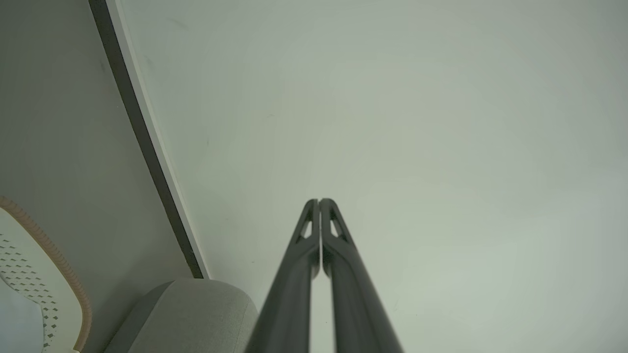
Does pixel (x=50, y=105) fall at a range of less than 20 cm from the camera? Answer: No
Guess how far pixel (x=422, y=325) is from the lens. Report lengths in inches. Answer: I'd estimate 42.6 in.
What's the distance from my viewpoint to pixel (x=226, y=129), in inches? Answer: That's 25.0 in.
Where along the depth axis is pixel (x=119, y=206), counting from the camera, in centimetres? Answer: Estimated at 59.9 cm.
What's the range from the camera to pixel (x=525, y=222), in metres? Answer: Its depth is about 0.770 m.
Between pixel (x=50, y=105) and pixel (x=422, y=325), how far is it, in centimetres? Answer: About 142.6 cm, straight-line.
